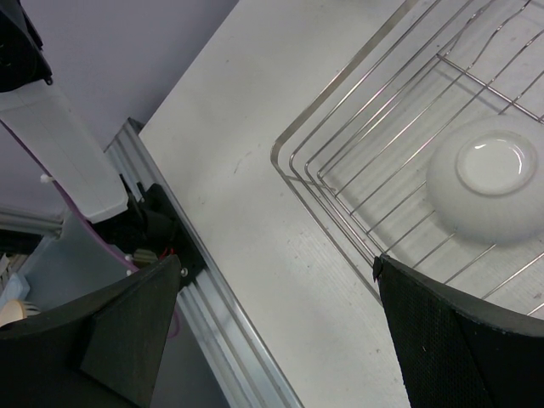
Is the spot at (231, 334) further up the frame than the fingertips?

No.

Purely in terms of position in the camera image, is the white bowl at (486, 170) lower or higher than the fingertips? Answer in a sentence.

In the camera image, the white bowl at (486, 170) appears higher than the fingertips.

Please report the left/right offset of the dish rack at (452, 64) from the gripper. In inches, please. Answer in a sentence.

To be in line with the dish rack at (452, 64), the fingertips should slide 8in right.

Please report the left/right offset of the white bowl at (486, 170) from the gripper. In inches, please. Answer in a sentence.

To be in line with the white bowl at (486, 170), the fingertips should slide 7in right.

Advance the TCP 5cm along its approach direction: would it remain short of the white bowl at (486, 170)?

yes

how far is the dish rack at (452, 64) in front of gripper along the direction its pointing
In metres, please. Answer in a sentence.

Depth-wise, along the approach, the dish rack at (452, 64) lies in front of the fingers by 0.29m.

